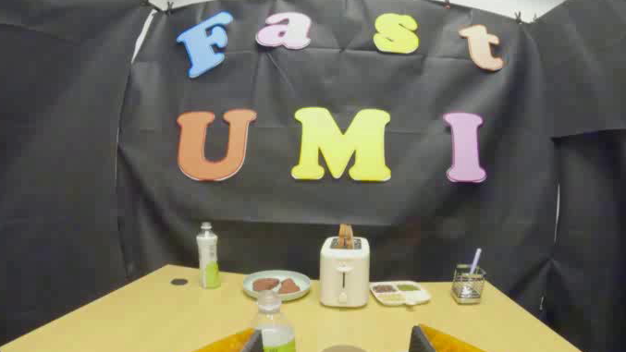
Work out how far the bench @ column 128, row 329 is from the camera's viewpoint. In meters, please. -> 0.452
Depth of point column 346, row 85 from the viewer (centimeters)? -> 108.4
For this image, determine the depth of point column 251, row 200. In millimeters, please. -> 1029
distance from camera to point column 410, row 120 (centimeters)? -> 104.5
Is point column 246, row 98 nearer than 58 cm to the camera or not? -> No
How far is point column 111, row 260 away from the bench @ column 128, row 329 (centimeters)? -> 63.0
